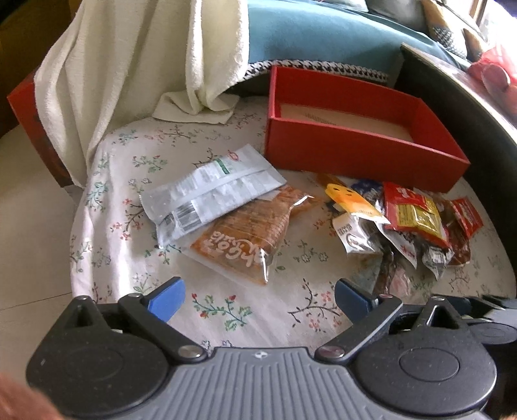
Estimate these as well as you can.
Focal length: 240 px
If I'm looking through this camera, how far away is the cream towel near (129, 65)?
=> The camera is 24.1 cm from the cream towel near (129, 65).
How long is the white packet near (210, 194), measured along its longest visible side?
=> Around 14.0 cm, longest side.
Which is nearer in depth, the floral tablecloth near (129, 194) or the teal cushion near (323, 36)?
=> The nearer one is the floral tablecloth.
